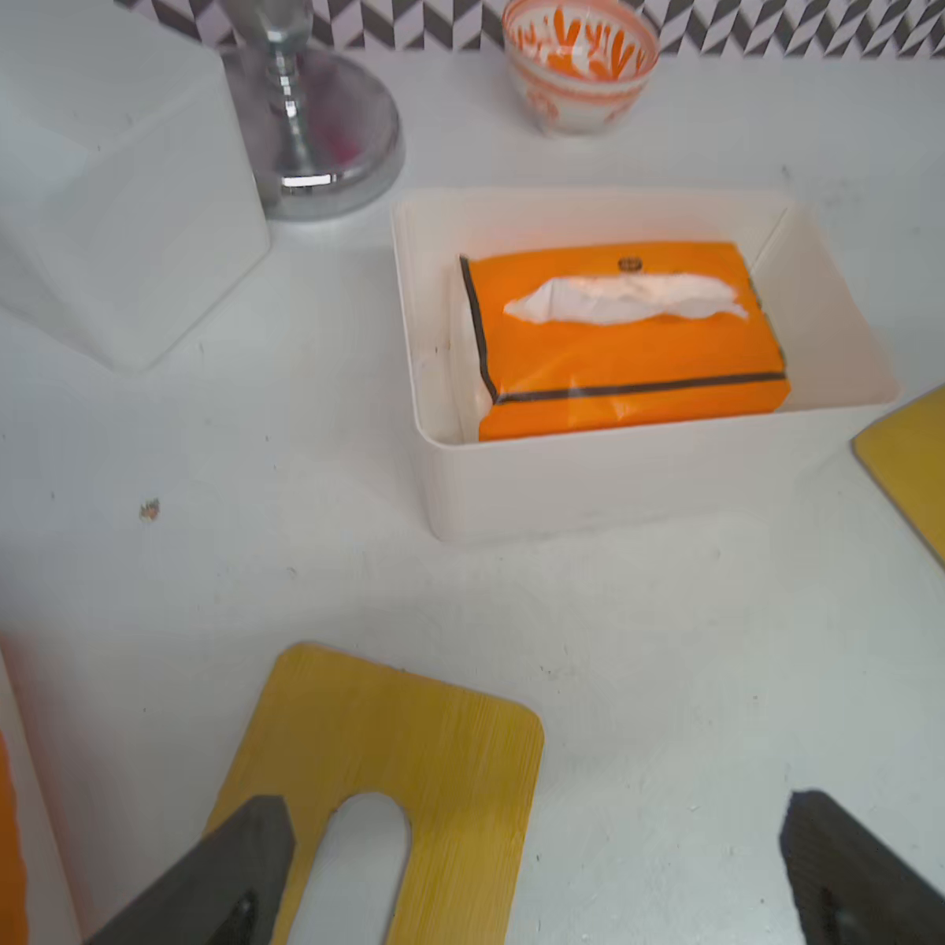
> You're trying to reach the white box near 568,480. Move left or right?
Right
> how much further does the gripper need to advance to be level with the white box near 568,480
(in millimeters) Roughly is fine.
154 mm
